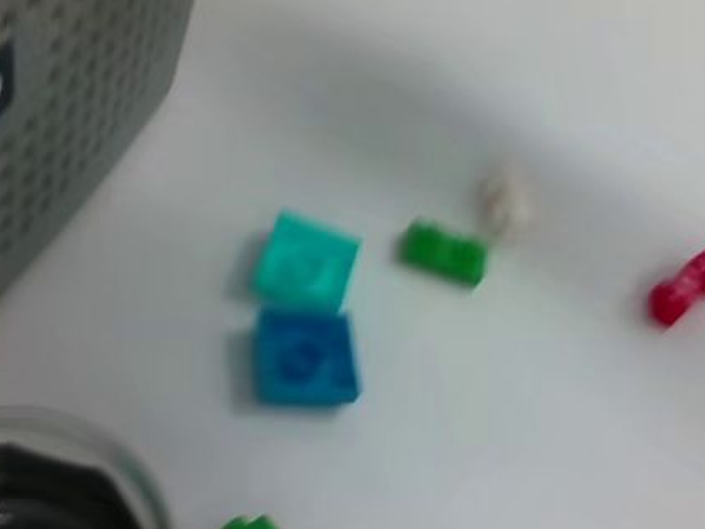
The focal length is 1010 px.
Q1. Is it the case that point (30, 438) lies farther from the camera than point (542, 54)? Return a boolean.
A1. false

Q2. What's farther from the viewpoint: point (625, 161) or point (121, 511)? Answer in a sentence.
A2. The more distant is point (625, 161).

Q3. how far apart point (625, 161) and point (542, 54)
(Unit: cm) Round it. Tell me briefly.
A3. Around 7 cm.

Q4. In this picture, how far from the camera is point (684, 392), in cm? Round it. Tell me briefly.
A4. Approximately 38 cm.

